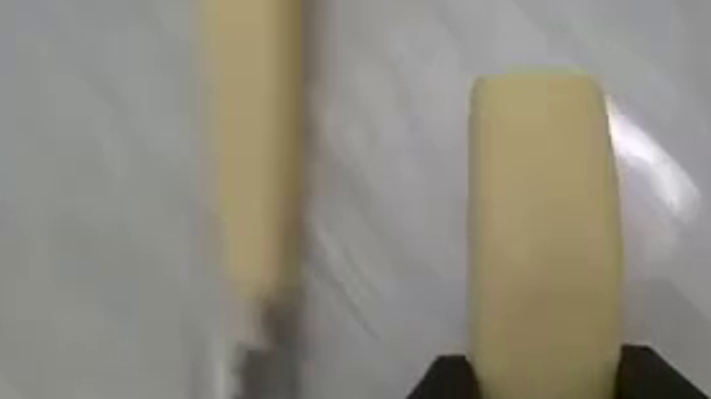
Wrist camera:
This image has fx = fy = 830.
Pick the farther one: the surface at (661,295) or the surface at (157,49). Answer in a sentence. The surface at (157,49), it's more distant.
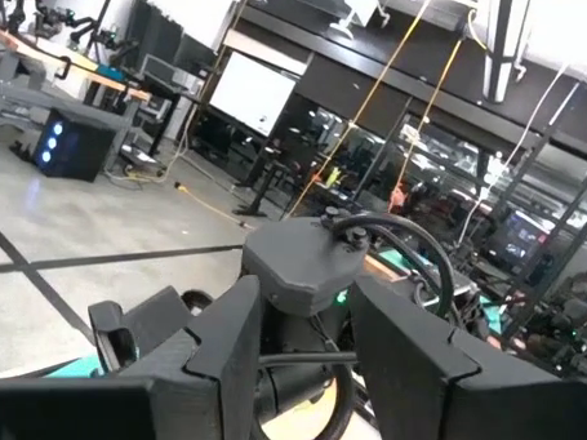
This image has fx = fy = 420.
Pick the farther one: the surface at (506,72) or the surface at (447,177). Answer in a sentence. The surface at (447,177), it's more distant.
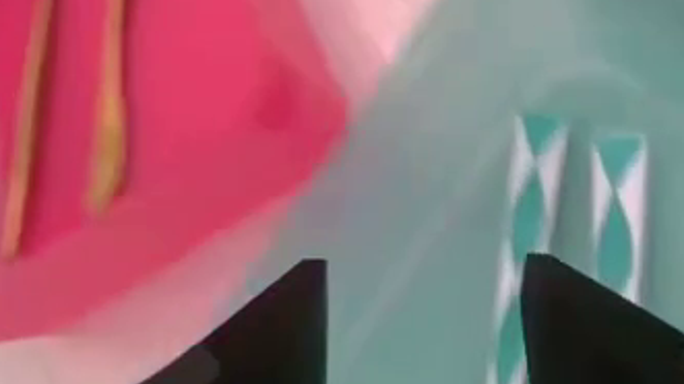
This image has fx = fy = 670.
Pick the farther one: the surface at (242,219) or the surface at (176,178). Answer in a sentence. The surface at (242,219), it's more distant.
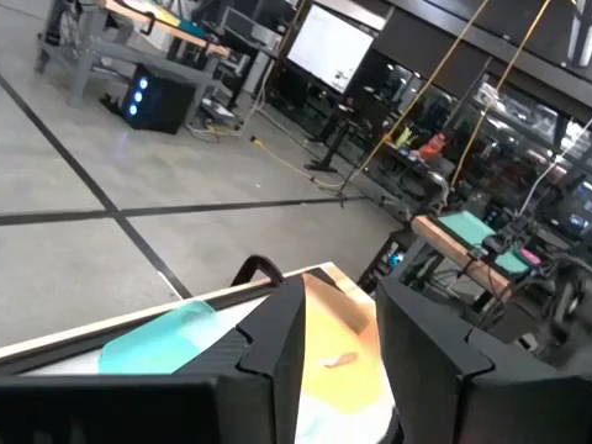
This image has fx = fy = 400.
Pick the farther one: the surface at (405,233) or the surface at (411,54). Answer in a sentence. The surface at (411,54), it's more distant.
